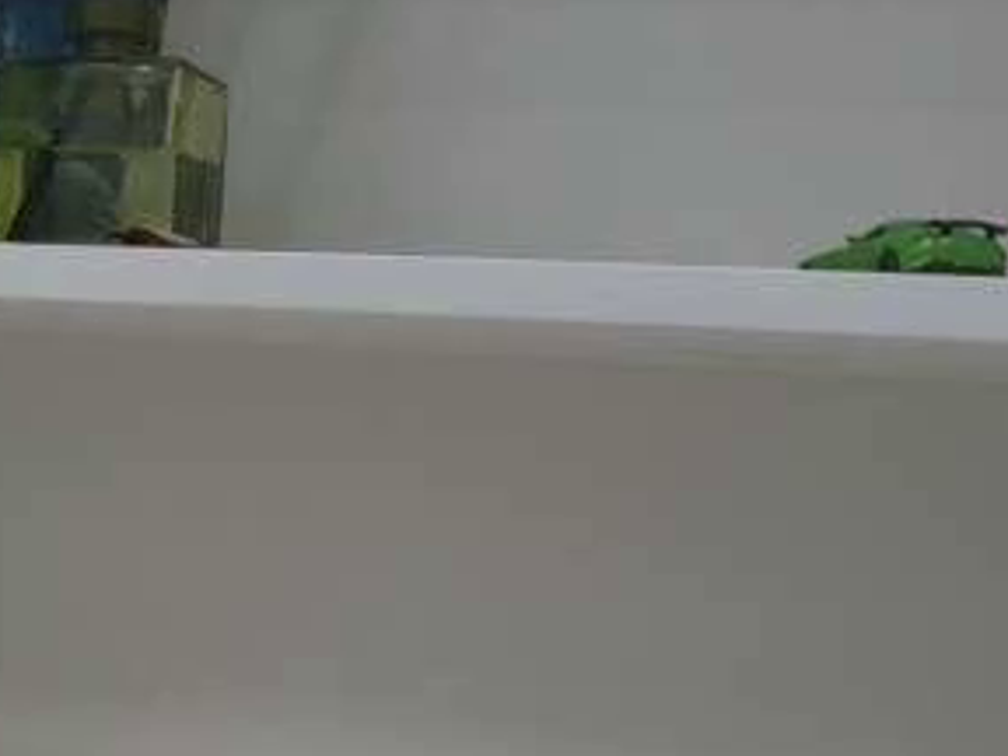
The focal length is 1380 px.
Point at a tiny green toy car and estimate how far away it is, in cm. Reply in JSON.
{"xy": [897, 246], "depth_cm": 42.8}
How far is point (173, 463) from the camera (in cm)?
69.0
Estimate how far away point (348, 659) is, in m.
0.675
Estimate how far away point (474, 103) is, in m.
0.650
